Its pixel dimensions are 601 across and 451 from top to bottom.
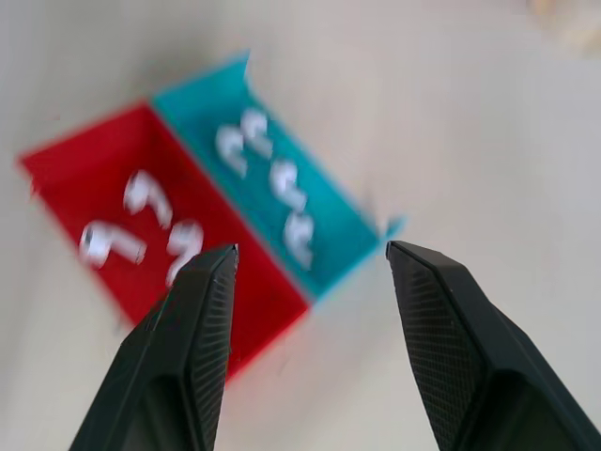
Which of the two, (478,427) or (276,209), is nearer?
(478,427)

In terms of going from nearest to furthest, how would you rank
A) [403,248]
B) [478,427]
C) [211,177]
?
1. [478,427]
2. [403,248]
3. [211,177]

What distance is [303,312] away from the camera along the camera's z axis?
0.561ft

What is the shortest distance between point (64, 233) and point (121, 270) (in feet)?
0.121

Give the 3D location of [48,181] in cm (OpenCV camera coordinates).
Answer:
(-13.8, -2.4, 20.5)

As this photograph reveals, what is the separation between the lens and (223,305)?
0.078 meters

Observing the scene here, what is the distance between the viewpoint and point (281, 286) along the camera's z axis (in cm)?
19.9

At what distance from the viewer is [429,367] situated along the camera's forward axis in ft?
0.249

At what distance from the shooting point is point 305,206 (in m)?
0.241

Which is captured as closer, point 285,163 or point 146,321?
point 146,321

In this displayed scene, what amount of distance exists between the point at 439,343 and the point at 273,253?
0.122m

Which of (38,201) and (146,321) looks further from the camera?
(38,201)

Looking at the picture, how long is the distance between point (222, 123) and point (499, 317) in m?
0.221

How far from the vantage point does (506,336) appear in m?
0.061

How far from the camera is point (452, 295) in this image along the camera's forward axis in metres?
0.068

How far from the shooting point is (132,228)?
21.5 cm

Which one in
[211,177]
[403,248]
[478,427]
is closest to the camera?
[478,427]

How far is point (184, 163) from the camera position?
22.9cm

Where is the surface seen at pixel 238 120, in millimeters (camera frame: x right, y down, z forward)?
(-38, -71, 254)

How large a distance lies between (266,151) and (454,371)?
0.204 meters

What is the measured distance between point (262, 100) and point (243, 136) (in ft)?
0.152

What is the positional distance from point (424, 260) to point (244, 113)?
20.2 cm

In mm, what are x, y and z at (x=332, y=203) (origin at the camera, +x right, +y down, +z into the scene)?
(25, -14, 245)
